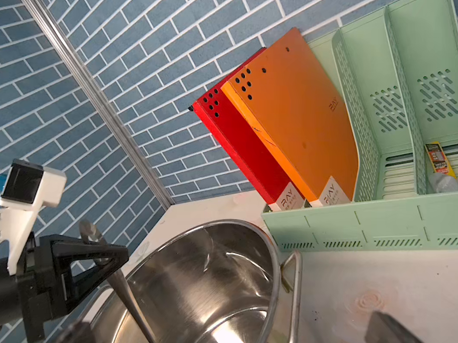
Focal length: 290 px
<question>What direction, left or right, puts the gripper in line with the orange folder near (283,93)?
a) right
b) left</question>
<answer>a) right</answer>
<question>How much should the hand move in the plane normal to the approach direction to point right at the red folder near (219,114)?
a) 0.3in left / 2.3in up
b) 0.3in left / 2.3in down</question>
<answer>b) 0.3in left / 2.3in down</answer>
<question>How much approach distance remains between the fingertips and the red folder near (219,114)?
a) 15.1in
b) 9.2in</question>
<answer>a) 15.1in</answer>
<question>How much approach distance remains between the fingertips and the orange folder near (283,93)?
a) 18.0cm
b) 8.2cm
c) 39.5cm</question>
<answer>c) 39.5cm</answer>
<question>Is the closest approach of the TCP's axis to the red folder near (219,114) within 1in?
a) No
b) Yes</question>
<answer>a) No</answer>
